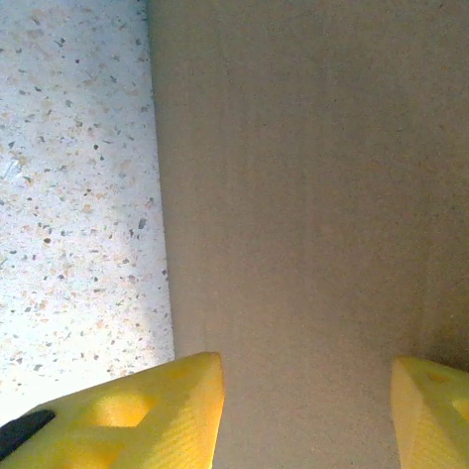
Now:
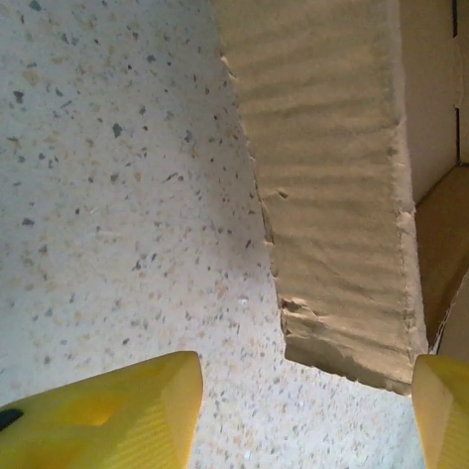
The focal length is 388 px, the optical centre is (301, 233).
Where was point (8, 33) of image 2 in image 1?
out of view
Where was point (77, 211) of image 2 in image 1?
out of view
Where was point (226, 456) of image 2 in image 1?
out of view
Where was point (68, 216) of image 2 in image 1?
out of view
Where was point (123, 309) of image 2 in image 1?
out of view
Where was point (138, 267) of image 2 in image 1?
out of view
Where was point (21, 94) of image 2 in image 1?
out of view
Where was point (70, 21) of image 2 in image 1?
out of view
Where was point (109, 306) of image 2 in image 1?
out of view
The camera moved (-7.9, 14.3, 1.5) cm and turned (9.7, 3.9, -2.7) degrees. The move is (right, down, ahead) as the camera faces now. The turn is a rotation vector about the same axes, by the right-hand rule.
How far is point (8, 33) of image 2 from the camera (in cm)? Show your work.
Match in image 1: out of view, so can't triangulate
Depth: about 10.5 cm
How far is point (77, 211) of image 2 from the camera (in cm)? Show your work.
Match in image 1: out of view, so can't triangulate
Depth: about 12.3 cm
